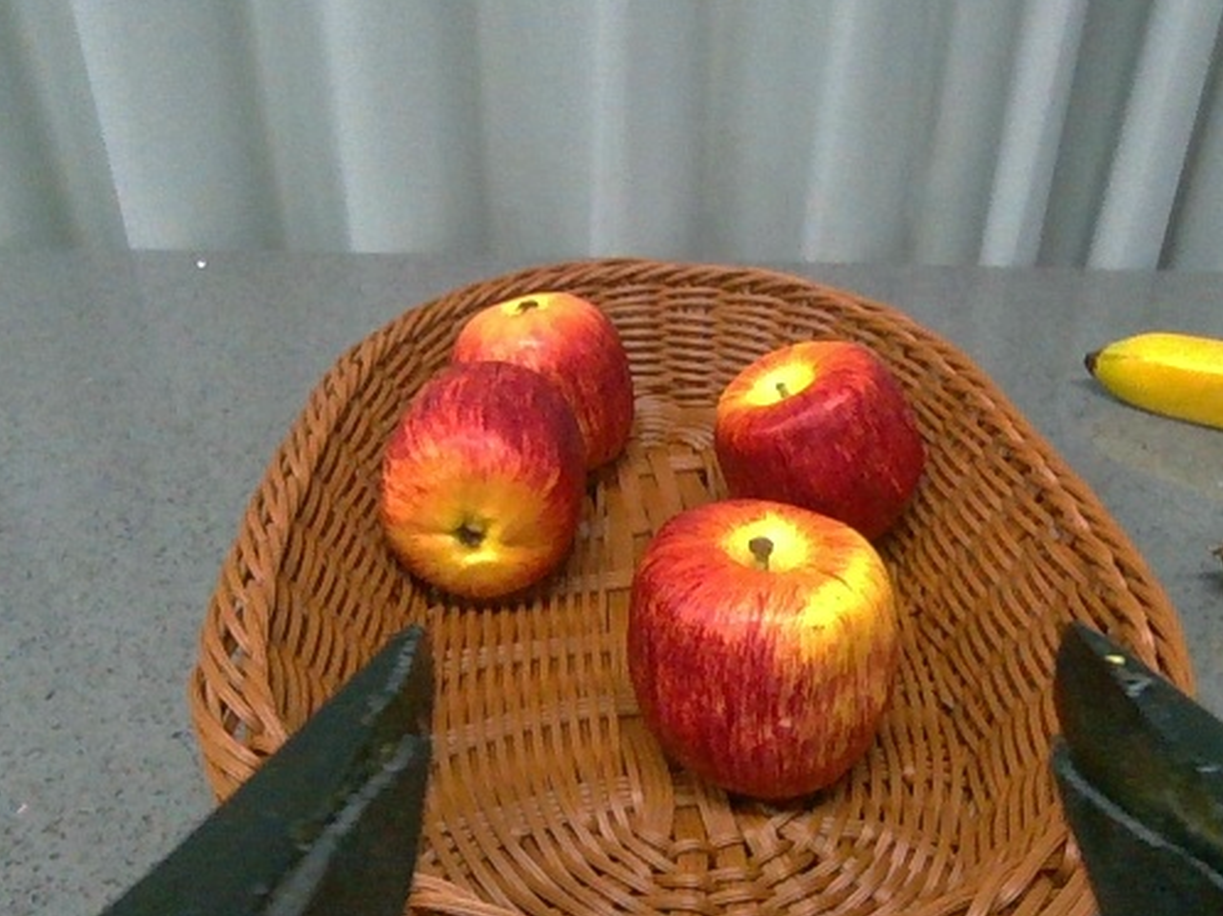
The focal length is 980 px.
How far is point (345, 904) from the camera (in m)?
0.076
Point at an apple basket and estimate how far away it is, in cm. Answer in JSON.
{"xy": [585, 875], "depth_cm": 23.3}
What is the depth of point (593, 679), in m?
0.294
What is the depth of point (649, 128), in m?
0.621
